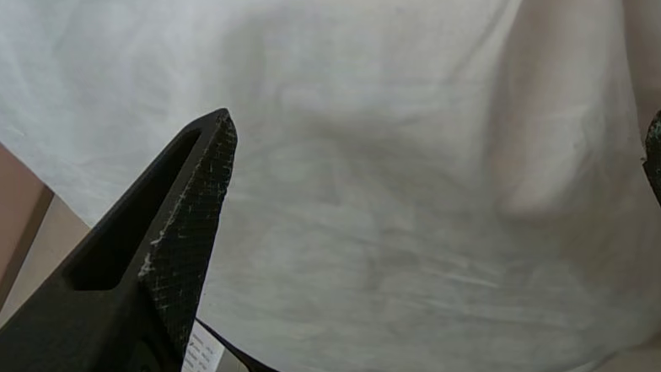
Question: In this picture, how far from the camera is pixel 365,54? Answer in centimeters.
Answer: 12.7 cm

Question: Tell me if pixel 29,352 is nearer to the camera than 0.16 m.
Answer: yes

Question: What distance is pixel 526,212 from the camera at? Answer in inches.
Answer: 5.7 in

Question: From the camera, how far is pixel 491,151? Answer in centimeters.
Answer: 13.2 cm

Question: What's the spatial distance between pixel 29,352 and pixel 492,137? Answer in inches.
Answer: 3.9 in

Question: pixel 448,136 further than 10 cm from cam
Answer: yes

